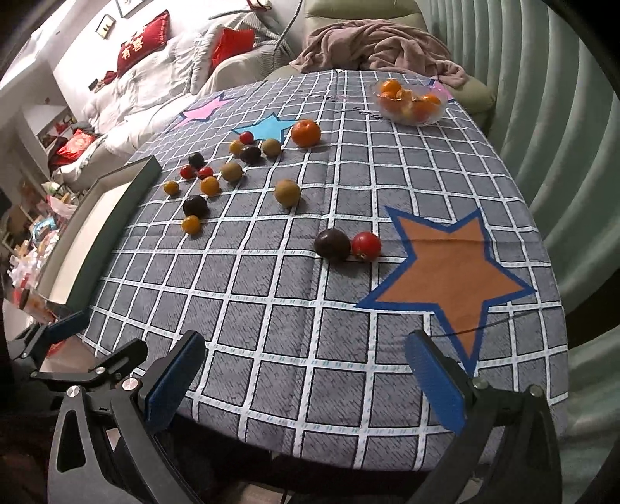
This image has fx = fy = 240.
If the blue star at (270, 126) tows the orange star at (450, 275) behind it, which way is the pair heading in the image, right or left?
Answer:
Left
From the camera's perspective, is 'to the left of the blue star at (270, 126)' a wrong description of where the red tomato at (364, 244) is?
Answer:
Yes
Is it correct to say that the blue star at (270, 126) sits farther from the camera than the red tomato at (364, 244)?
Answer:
Yes
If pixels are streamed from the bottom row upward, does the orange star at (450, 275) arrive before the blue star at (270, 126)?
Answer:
Yes
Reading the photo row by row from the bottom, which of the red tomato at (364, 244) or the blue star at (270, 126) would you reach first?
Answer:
The red tomato
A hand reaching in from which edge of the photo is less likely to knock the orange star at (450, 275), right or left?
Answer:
Left
